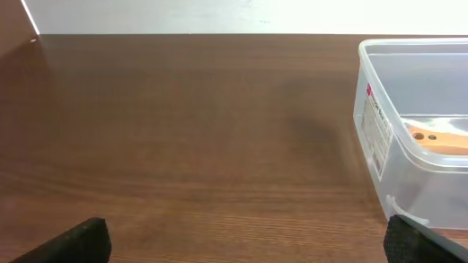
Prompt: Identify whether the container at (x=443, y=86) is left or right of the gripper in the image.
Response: right

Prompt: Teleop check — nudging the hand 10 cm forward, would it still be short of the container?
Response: yes

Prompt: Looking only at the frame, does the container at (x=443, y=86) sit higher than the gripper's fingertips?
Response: yes

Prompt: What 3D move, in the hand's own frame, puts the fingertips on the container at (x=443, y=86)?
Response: 22.8 cm to the right; 3.3 cm down; 25.8 cm forward

